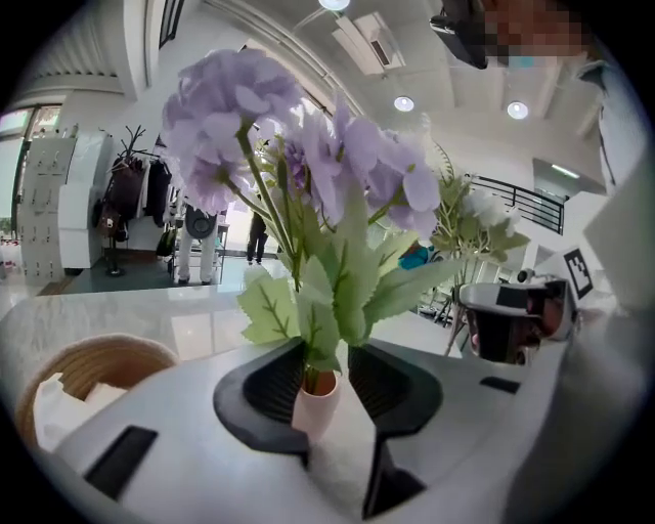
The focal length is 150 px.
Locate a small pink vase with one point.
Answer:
(315, 402)

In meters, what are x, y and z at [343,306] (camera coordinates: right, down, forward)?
(0.009, 0.025, 0.083)

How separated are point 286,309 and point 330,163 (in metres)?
0.097

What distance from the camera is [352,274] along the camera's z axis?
0.260 ft

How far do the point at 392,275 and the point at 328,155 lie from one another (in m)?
0.075

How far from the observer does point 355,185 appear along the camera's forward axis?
70mm

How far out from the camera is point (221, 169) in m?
0.081

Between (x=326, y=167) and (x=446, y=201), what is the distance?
0.460 ft

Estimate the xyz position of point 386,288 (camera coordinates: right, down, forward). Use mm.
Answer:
(36, 16, 89)

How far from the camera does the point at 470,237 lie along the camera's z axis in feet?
0.448

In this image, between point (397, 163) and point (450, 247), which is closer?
point (397, 163)

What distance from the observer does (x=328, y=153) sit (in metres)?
0.068

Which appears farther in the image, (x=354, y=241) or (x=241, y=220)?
(x=241, y=220)

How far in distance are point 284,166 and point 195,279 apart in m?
2.182

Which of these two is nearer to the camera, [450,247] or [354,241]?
[354,241]

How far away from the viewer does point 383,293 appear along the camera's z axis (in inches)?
3.52

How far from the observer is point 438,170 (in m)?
0.125

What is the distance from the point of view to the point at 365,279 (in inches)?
3.08

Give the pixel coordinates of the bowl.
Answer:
(87,369)
